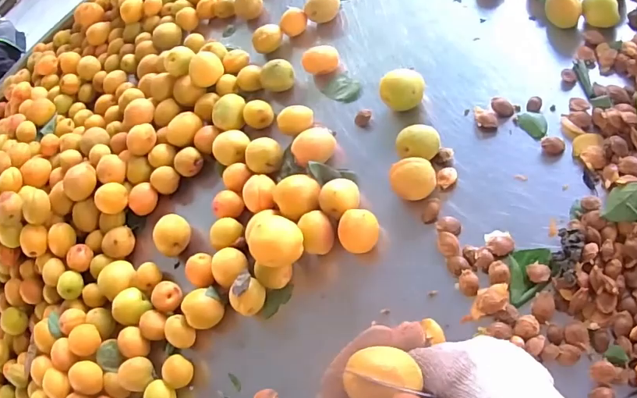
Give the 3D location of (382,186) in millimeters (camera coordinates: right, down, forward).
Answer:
(67, -14, 508)

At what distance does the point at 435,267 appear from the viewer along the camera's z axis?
43.8cm

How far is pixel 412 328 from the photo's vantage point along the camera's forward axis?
0.280 meters

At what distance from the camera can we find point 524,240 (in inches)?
16.56

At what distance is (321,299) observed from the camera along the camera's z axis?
19.28 inches

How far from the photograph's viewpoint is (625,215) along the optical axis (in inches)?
14.82

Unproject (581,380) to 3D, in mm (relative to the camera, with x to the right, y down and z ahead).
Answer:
(225, 150, 345)

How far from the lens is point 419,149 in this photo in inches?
18.46

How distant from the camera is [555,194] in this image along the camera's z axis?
1.411 feet

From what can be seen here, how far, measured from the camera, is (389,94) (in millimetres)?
505

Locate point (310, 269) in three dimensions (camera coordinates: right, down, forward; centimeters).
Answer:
(-0.9, 7.4, 50.4)

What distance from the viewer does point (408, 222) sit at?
47.2 centimetres

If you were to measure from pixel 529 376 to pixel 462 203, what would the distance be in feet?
0.777
